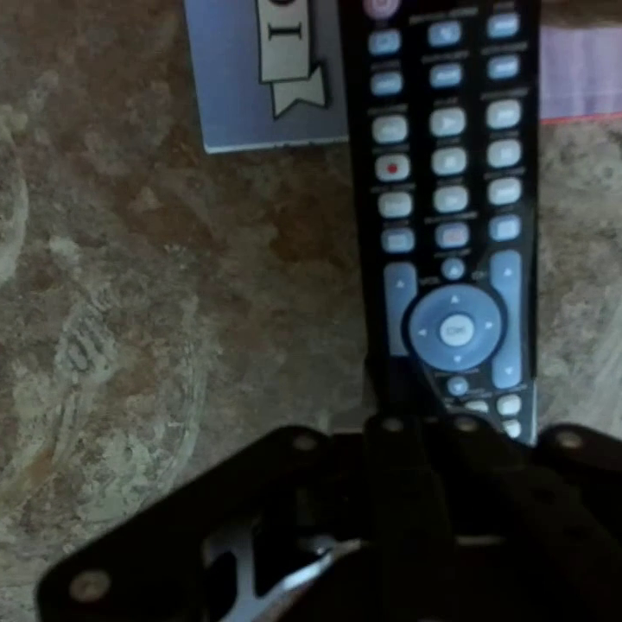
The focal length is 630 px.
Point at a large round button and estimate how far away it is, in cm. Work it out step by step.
Location: (453, 329)
Edge pixels: (410, 342), (500, 313)
Size in the image = √((500 − 410)² + (342 − 313)²) = 95 px
Real size ≈ 2.3 cm
Distance = focal length × real size / size in the image = 630 × 2.3 / 95 = 15.3 cm
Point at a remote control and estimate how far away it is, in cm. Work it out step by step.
Location: (441, 59)
Edge pixels: (358, 222), (536, 222)
Size in the image = 536 − 358 = 178 px
Real size ≈ 4.2 cm
Distance = focal length × real size / size in the image = 630 × 4.2 / 178 = 14.9 cm
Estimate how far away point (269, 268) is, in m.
0.201
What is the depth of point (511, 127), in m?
0.145
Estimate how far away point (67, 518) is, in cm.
24.0
